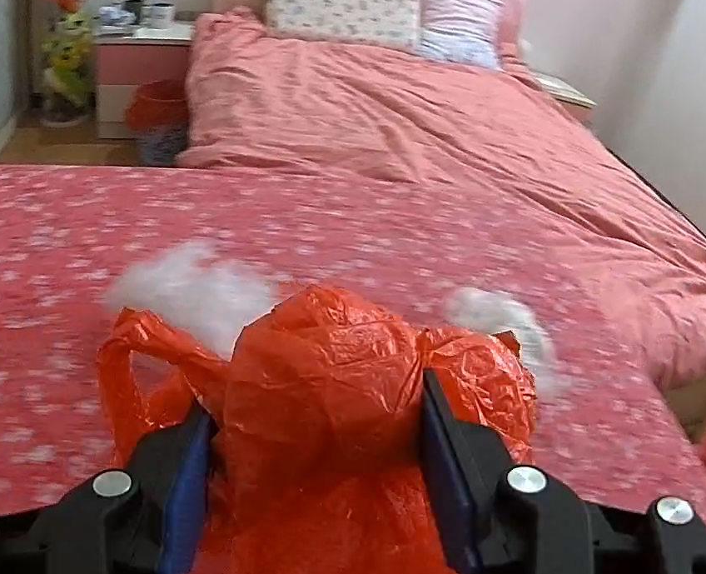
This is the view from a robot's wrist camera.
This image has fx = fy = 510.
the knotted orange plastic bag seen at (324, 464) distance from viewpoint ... 98 millimetres.
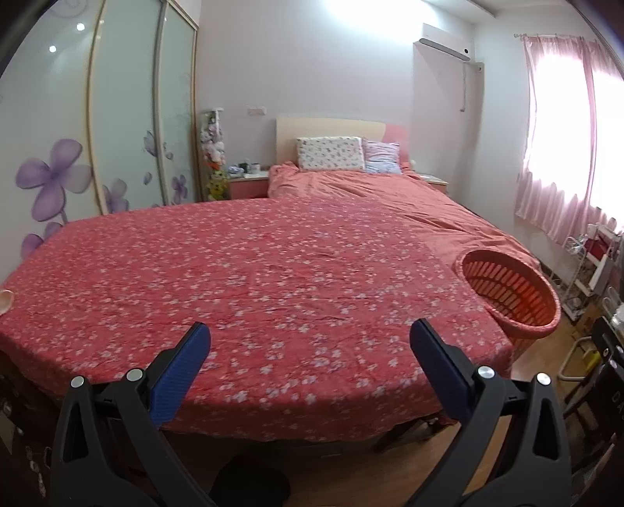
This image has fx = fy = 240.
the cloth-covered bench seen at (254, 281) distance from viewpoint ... 336 millimetres.
